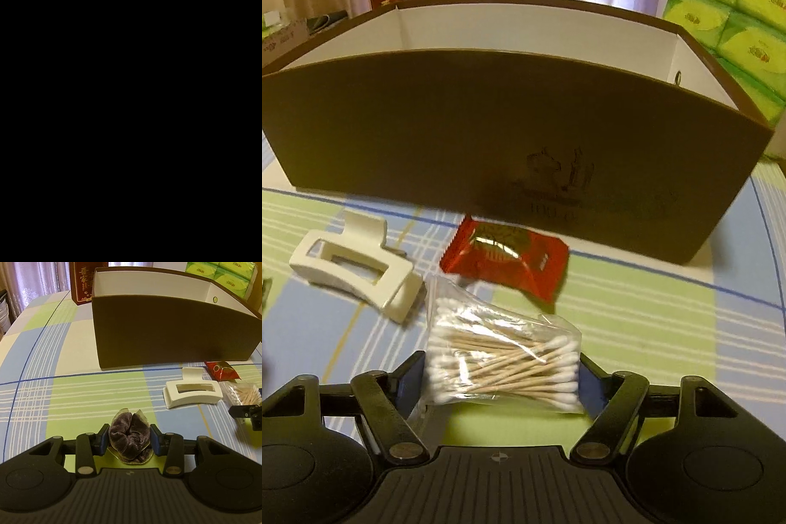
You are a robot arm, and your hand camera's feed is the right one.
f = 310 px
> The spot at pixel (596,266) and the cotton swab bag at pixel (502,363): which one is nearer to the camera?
Should be the cotton swab bag at pixel (502,363).
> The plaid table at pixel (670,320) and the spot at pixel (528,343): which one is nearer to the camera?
Should be the spot at pixel (528,343).
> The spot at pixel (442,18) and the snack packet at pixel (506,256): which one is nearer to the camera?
Should be the snack packet at pixel (506,256).
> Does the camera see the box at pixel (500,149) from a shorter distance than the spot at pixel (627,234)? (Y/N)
Y.
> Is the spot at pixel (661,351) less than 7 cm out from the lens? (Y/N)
N.
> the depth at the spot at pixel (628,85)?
About 112 mm from the camera.
